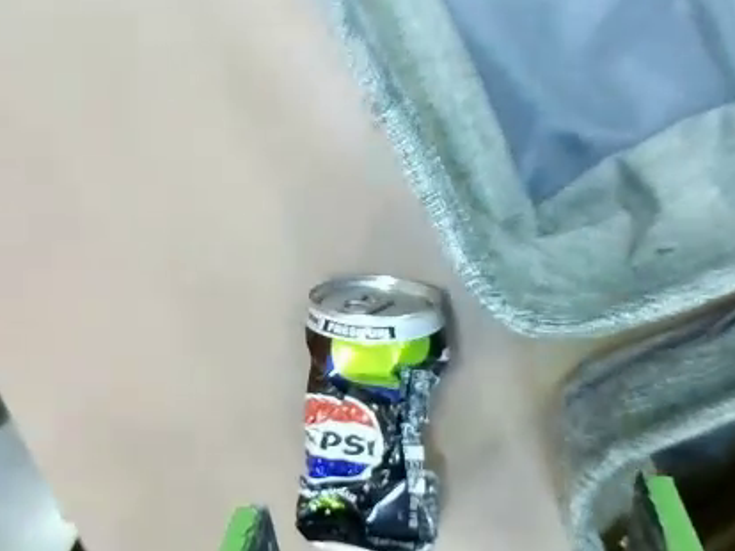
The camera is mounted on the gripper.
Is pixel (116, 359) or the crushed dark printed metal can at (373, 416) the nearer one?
the crushed dark printed metal can at (373, 416)
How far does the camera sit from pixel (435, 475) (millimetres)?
274 mm
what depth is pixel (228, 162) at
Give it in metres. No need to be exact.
0.29 m
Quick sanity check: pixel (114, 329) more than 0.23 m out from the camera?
yes
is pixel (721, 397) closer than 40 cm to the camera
yes
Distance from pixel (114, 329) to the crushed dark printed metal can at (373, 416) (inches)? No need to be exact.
6 in
